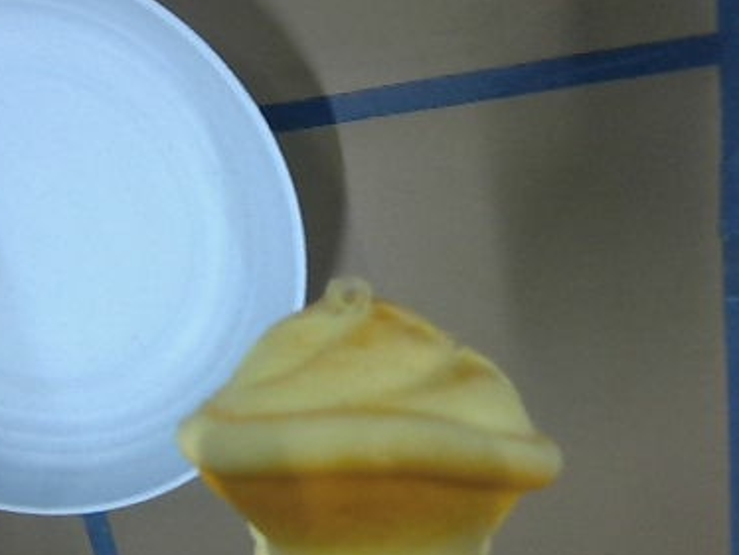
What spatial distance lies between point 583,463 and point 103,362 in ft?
0.592

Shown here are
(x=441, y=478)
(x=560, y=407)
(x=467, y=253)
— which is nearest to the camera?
(x=441, y=478)

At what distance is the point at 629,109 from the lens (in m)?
0.297

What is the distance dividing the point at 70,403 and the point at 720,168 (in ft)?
0.791

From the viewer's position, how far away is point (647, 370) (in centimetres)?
33.2

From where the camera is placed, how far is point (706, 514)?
1.160 feet

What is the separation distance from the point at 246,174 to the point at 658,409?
6.63 inches

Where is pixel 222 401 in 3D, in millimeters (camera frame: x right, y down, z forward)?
(-22, 19, 136)

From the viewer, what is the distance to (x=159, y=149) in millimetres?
303

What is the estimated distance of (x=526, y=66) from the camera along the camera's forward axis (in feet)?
0.961

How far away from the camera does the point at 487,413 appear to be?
0.126m

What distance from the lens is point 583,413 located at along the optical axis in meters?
0.339

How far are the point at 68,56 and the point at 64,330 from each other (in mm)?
101

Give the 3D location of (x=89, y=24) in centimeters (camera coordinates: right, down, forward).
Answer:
(-8.8, -8.0, 28.2)

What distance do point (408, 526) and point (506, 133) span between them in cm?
19.4

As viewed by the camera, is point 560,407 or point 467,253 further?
point 560,407

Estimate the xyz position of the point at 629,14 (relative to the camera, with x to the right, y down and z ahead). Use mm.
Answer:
(79, -81, 287)

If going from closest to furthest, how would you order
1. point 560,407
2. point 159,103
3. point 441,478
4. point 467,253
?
point 441,478 < point 159,103 < point 467,253 < point 560,407

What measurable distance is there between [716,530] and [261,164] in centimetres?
21.9

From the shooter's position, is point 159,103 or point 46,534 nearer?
point 159,103

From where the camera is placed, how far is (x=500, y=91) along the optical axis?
29.6 cm

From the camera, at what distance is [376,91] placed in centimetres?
29.7
